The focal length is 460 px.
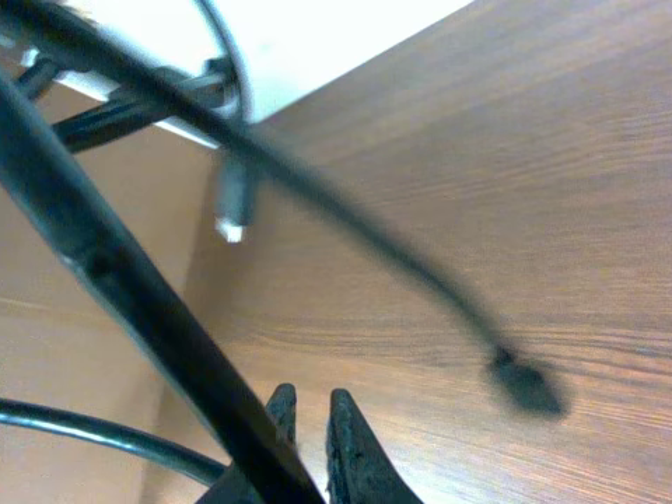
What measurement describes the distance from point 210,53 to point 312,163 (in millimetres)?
237

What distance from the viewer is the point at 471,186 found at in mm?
472

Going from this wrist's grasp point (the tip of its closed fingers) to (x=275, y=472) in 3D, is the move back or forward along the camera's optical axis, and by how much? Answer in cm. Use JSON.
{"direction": "back", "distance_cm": 3.4}

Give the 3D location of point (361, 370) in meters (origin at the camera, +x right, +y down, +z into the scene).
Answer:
(0.029, 0.134, 0.519)

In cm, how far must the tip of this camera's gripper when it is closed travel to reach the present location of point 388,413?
40.9

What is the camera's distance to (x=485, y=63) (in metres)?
0.499

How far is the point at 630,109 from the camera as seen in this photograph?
0.373 meters

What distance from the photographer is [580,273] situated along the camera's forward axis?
370 mm

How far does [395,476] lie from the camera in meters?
0.061

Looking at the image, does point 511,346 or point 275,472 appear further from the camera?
point 511,346

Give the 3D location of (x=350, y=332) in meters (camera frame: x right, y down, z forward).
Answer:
(0.017, 0.097, 0.549)

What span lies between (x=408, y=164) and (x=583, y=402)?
12.37 inches

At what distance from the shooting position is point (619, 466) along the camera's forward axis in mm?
318

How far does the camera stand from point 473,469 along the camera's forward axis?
392 millimetres

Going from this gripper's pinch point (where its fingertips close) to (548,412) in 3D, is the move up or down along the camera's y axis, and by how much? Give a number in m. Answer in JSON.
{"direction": "down", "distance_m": 0.091}

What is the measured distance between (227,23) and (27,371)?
0.671m

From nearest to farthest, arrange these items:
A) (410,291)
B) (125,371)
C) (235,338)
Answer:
(410,291), (235,338), (125,371)

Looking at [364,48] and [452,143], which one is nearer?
[452,143]

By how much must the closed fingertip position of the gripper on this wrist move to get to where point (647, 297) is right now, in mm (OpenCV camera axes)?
(226, -2, 236)

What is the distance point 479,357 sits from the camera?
16.36 inches

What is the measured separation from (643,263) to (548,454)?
0.159 metres

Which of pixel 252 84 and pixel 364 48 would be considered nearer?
pixel 364 48

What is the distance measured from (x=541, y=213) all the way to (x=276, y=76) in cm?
50.4

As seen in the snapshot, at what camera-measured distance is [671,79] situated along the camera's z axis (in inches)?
14.01

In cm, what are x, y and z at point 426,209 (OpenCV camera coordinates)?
(9.9, -4.7, 50.8)

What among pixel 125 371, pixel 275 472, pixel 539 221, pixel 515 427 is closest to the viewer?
pixel 275 472

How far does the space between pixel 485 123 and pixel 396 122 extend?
13.4cm
